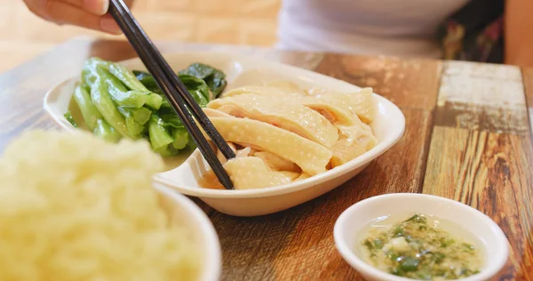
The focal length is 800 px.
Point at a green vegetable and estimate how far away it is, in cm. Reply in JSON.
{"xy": [139, 104], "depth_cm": 61.8}
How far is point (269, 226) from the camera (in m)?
0.540
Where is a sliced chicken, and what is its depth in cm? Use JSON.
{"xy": [320, 94], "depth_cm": 67.3}
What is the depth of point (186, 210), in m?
0.420
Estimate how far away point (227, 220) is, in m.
0.546
